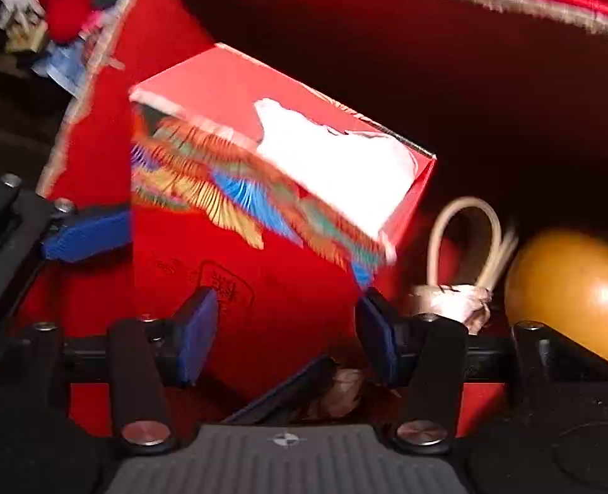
(1) Locate the round orange-brown gourd and estimate the distance from the camera (cm).
Solution: (581, 293), 12.4 centimeters
(2) Which is nearest the camera out of pixel (356, 214) and pixel (79, 18)?
Solution: I'd say pixel (356, 214).
(3) At which pixel can you see a large red cardboard box, and how far away, in cm?
Solution: (477, 37), 9.7 centimeters
(4) Pixel (596, 328) is how far from the camera?
Solution: Pixel (596, 328) sits about 12.1 centimeters away.
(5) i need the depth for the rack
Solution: I can't see the rack here.
